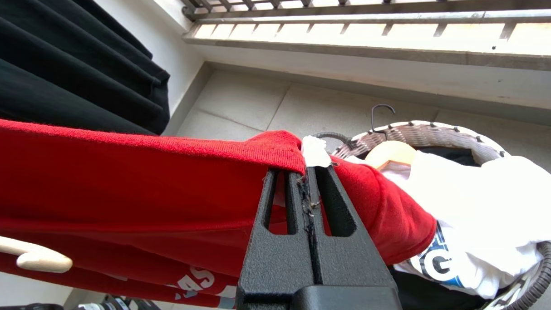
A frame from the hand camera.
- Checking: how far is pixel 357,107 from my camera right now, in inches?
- Somewhere near 41.5 inches.
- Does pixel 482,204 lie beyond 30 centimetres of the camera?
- Yes.
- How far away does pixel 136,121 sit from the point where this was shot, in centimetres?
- Pixel 136,121 sits about 64.4 centimetres away.
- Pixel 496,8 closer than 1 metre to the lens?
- Yes.
